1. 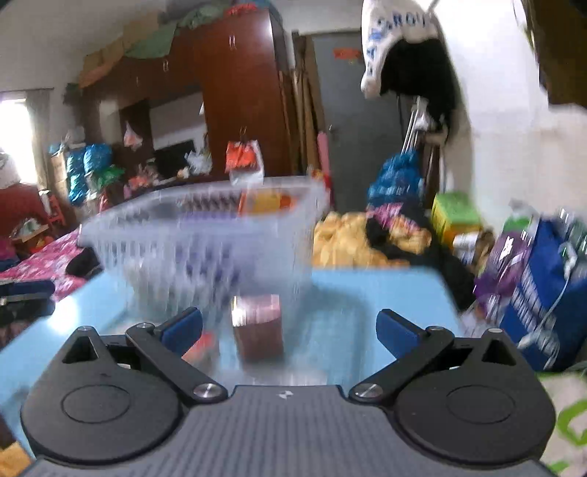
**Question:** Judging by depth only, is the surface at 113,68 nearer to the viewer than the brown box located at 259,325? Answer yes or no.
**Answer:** No.

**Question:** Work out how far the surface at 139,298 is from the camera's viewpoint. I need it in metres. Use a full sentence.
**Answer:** The surface at 139,298 sits 0.29 metres from the camera.

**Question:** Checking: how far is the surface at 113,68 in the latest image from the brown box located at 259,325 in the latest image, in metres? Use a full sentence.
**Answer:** The segment joining the surface at 113,68 in the latest image and the brown box located at 259,325 in the latest image has a length of 3.69 metres.

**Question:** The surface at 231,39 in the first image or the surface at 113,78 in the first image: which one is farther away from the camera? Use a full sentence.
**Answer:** Measured from the camera, the farther of the surface at 231,39 in the first image and the surface at 113,78 in the first image is the surface at 113,78 in the first image.

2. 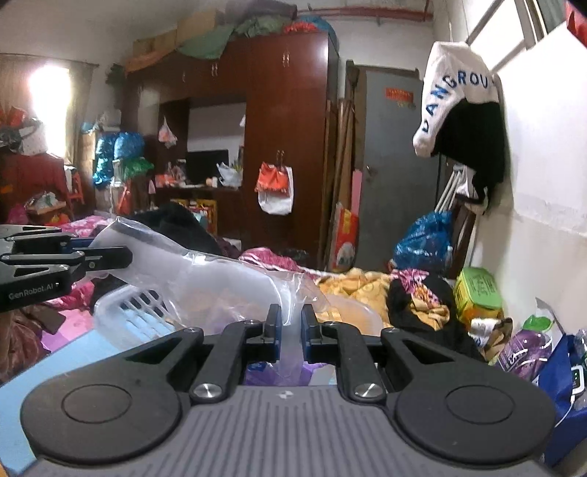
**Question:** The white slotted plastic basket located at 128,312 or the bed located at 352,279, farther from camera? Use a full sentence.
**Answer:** When the white slotted plastic basket located at 128,312 and the bed located at 352,279 are compared by camera distance, the farther is the bed.

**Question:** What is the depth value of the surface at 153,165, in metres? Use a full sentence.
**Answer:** The surface at 153,165 appears at a camera distance of 2.81 metres.

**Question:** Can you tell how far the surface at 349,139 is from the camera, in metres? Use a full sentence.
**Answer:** The scene depth at the surface at 349,139 is 2.51 metres.

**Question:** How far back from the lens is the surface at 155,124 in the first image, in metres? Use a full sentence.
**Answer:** The estimated depth of the surface at 155,124 in the first image from the camera is 2.96 metres.

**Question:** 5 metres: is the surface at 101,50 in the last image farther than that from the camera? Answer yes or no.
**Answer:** No.

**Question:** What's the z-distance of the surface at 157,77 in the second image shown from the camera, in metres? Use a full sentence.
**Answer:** From where the picture was taken, the surface at 157,77 in the second image shown is about 2.55 metres away.

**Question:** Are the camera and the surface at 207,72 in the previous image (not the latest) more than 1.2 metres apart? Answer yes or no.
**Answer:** Yes.

